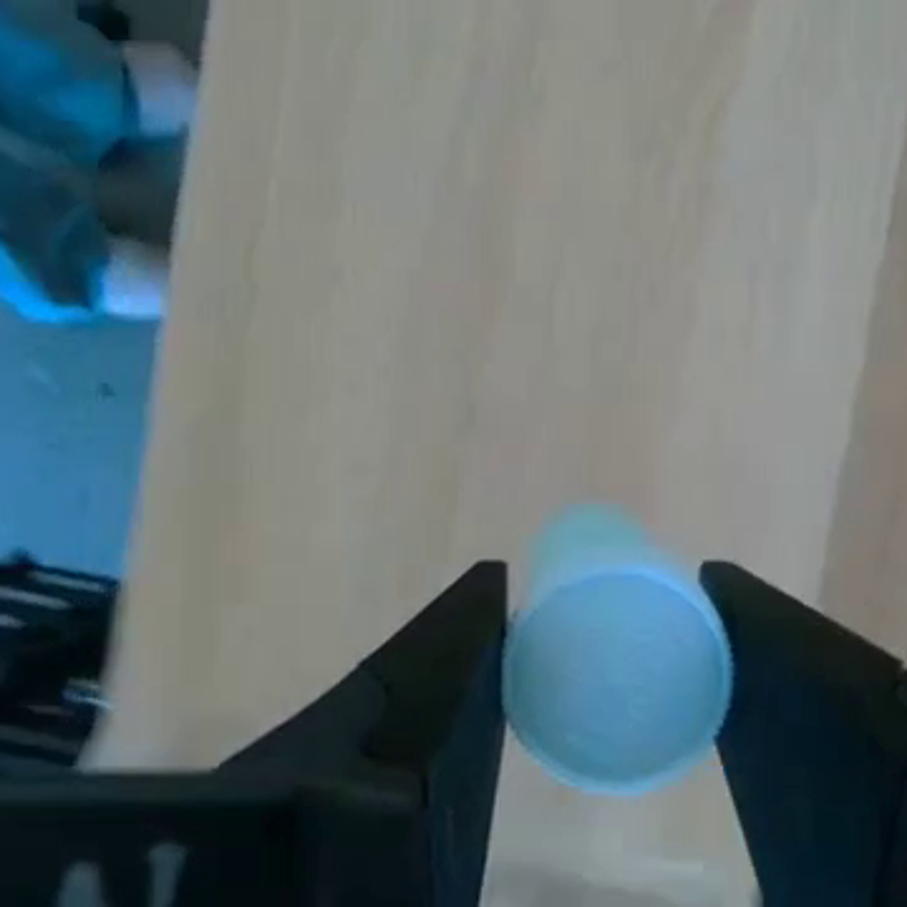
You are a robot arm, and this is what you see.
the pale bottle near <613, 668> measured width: 2 cm
